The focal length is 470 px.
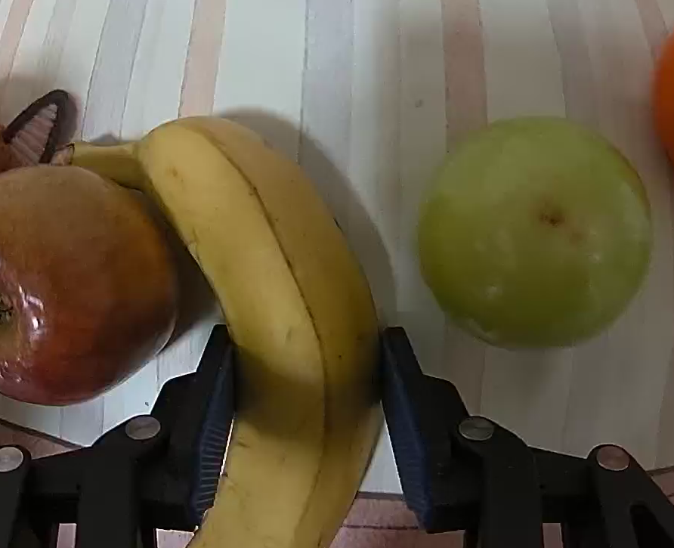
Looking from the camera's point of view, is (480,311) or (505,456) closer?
(505,456)

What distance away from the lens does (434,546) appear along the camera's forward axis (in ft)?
0.417

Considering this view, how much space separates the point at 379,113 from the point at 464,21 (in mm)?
44

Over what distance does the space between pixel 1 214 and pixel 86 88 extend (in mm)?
73

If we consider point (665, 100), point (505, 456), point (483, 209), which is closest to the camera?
point (505, 456)

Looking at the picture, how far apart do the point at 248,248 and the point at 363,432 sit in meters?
0.049

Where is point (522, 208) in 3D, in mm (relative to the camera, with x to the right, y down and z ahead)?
(38, -13, 91)

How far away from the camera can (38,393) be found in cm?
8.9

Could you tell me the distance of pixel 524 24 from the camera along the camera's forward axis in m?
0.129

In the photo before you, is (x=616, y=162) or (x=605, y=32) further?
(x=605, y=32)

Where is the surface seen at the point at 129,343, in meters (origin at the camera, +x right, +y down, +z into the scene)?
(-0.047, 0.017, 0.099)

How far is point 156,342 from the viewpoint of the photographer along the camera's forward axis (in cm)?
10.9

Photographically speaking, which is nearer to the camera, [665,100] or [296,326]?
[296,326]

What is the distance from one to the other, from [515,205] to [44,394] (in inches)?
4.37

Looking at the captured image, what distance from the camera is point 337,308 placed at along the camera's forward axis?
0.100 m

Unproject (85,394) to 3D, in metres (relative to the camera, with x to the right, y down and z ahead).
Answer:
(-0.058, 0.030, 0.096)

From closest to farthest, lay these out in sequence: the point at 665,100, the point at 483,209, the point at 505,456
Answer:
the point at 505,456, the point at 483,209, the point at 665,100

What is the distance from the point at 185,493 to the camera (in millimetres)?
64

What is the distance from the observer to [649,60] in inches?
4.99

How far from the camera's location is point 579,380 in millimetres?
127

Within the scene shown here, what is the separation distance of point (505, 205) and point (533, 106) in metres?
0.057

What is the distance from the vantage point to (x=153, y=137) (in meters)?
0.107

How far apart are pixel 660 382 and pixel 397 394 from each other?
0.333 feet
